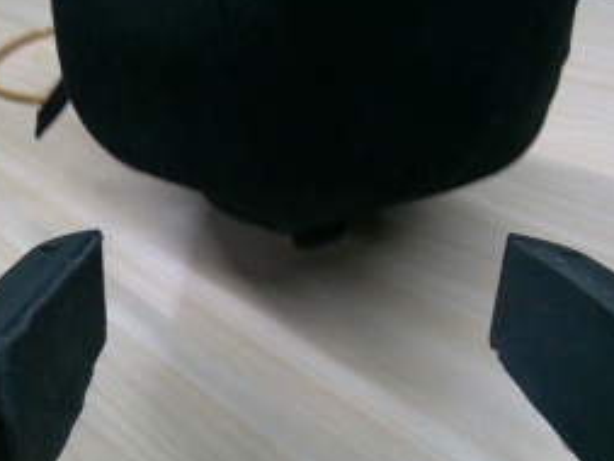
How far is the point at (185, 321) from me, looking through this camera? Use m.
0.204 m
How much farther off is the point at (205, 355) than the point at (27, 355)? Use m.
0.133 m
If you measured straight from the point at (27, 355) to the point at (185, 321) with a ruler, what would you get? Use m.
0.147 m
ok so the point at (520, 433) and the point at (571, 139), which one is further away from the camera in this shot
The point at (571, 139)
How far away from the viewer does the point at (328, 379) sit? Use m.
0.185 m
